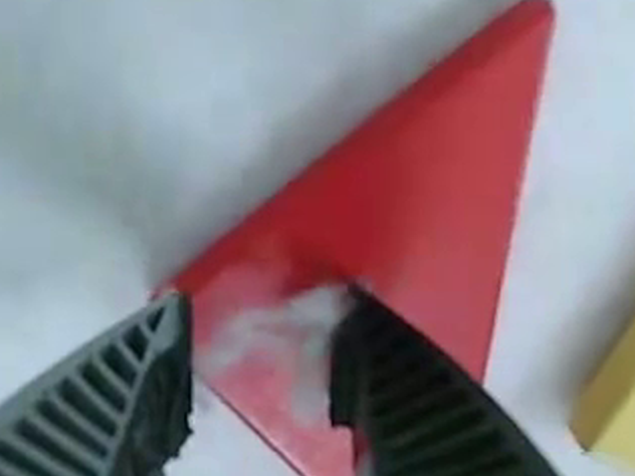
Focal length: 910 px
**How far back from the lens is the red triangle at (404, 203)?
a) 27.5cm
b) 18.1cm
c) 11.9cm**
c

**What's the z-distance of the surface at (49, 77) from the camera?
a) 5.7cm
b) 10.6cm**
b

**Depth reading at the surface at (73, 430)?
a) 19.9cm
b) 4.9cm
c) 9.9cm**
c

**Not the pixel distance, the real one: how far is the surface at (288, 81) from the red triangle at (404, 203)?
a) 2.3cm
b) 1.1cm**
a

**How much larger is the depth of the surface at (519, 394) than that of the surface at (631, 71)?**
2.1cm

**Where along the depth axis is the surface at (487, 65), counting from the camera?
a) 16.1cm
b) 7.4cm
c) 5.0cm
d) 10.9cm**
d

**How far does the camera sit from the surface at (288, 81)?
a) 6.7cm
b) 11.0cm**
b

